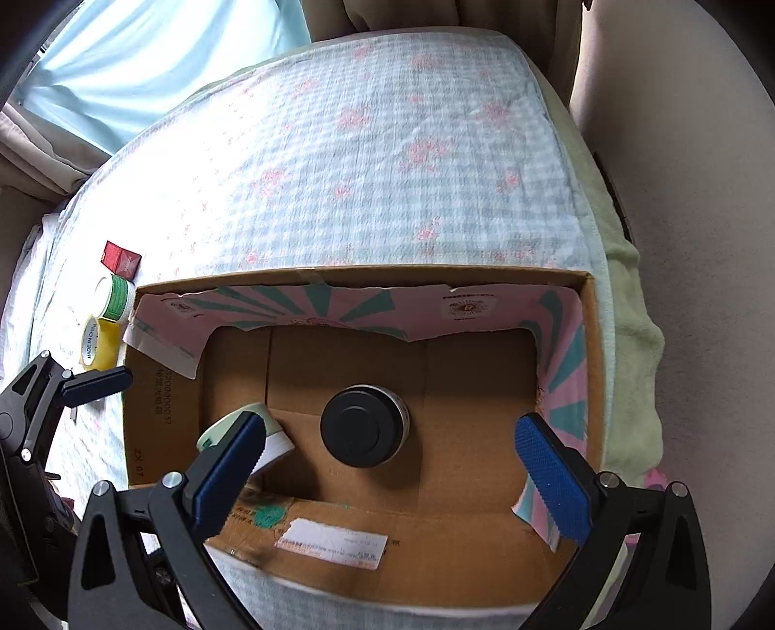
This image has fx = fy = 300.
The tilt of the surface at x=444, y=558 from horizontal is 77°.
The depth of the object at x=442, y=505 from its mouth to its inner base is 9.7 centimetres.
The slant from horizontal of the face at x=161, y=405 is 82°.
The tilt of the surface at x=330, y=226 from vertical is 90°.
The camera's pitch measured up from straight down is 17°.
